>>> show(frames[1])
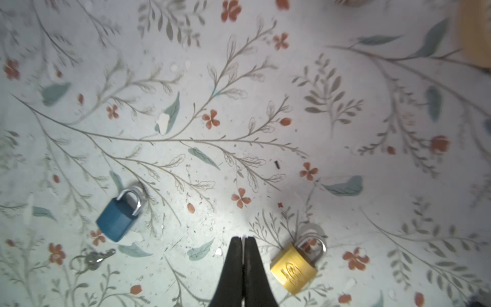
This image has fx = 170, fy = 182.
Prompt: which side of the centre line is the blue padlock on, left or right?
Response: left

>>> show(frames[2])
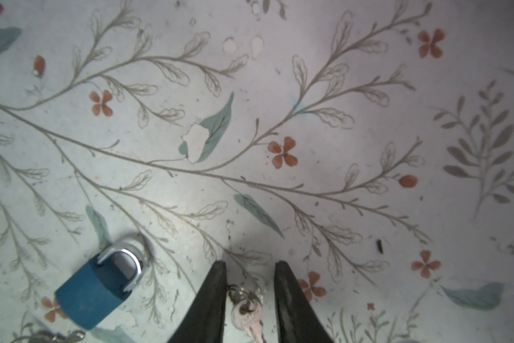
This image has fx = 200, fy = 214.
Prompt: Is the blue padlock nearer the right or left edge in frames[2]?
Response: left

